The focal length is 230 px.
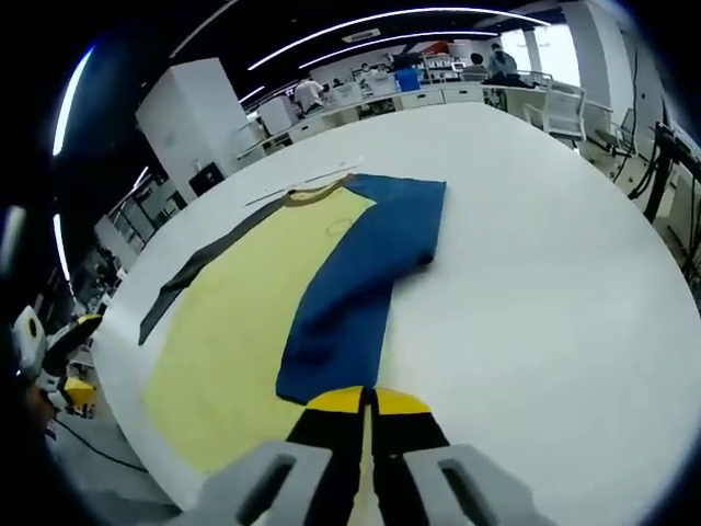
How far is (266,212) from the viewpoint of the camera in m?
0.380

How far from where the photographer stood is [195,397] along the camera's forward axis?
0.167 metres

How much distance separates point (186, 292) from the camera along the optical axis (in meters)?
0.322

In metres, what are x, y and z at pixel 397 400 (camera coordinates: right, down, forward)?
(0.015, 0.052, 0.089)

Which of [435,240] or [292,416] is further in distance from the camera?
[435,240]

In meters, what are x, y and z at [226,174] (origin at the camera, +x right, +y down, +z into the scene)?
(-1.633, -1.262, 2.191)

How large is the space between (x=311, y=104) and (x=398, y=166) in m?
4.186

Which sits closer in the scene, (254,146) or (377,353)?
(377,353)

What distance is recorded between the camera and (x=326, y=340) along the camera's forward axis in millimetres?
158

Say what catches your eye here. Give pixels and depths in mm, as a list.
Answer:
- blue sleeve [366, 269]: 180 mm

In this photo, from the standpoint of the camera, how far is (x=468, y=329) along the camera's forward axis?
141 millimetres

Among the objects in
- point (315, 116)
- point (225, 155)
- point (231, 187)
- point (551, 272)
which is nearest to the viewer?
point (551, 272)

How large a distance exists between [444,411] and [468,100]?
239.5 cm

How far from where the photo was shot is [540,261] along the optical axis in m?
0.151

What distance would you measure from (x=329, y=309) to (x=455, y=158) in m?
0.314

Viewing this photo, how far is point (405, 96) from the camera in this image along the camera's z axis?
1567 millimetres

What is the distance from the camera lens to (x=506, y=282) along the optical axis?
152 mm

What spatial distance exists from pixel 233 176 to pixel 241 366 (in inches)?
44.95
